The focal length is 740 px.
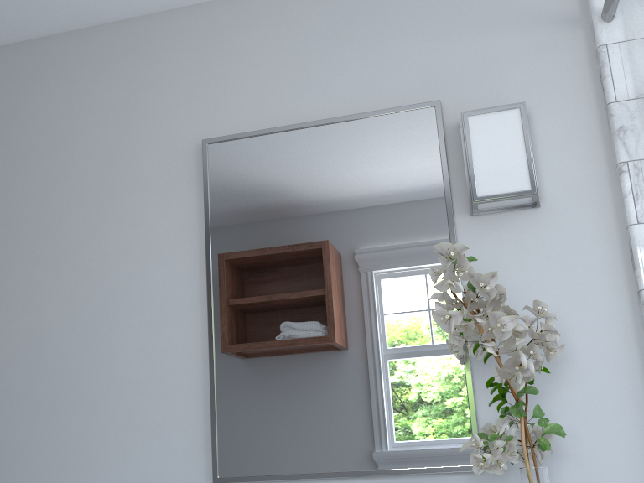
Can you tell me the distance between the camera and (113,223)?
87.4 inches

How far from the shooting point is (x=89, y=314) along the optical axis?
2161mm

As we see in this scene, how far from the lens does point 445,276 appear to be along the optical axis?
5.10 ft

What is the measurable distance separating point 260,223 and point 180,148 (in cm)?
37

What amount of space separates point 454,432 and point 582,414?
0.31m

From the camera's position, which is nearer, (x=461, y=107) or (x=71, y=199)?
(x=461, y=107)

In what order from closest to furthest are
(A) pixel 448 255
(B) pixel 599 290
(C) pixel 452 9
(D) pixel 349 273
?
(A) pixel 448 255, (B) pixel 599 290, (D) pixel 349 273, (C) pixel 452 9

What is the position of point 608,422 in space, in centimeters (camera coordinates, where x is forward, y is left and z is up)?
(179, -68, -43)

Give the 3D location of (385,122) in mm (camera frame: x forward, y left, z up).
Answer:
(2076, -174, 330)

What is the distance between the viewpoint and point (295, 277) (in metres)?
2.02

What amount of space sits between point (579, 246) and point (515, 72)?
0.51m

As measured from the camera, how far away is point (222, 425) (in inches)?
77.3

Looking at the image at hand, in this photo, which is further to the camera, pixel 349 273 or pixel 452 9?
pixel 452 9

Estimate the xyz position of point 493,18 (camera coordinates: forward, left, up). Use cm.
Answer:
(211, -47, 62)

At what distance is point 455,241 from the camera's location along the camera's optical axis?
195cm

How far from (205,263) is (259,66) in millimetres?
617

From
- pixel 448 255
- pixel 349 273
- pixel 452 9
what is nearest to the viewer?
pixel 448 255

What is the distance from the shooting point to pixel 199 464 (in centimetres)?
198

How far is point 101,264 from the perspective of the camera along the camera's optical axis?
219cm

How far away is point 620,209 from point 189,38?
53.2 inches

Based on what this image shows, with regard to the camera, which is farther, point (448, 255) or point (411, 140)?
point (411, 140)

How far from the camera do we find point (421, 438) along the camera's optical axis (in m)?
1.85

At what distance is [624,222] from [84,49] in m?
1.71
